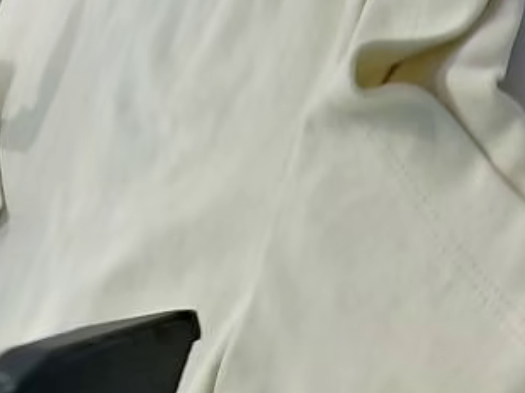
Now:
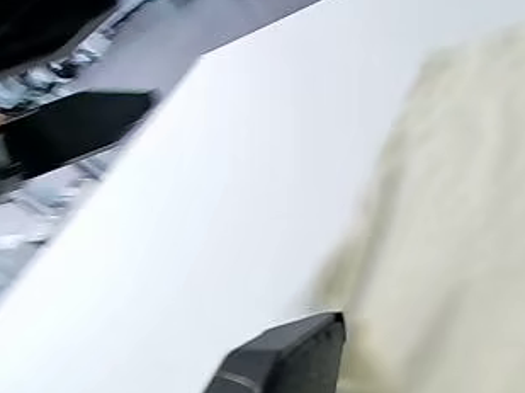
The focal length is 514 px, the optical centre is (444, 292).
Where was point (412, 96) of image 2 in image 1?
out of view
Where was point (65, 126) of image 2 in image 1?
out of view
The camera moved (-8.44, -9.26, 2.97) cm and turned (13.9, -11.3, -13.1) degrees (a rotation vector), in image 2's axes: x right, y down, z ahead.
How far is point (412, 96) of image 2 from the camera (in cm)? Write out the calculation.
Same point in image 1: out of view, so can't triangulate
Depth by eye ≈ 39.0 cm
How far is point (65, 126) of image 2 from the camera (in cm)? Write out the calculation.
Same point in image 1: out of view, so can't triangulate
Depth by eye ≈ 21.8 cm
